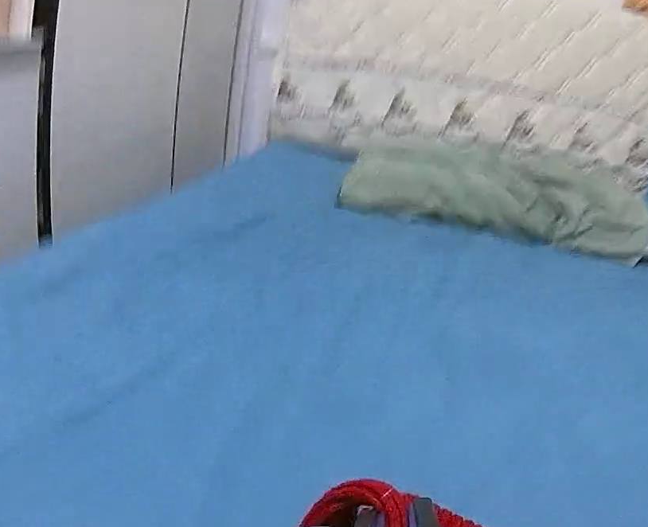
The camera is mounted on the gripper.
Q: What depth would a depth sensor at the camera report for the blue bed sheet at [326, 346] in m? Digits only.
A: 0.64
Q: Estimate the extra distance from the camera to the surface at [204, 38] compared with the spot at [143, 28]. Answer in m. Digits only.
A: 0.35
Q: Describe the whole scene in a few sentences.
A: A wide surface covered in blue fabric, which looks like a bed, fills most of the view. A rumpled pale green cloth item lies on it near a cream quilted panel with a row of dark motifs. Light grey panels stand at the left, and something red and textured pokes in at the bottom edge.
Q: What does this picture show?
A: It shows what looks like a bed with a blue cover, a pale green cloth item near a cream quilted panel, and a red textured object at the bottom edge.
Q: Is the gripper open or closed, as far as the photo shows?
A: It's hard to tell, because only a small part of what may be the gripper shows at the bottom edge, against something red.
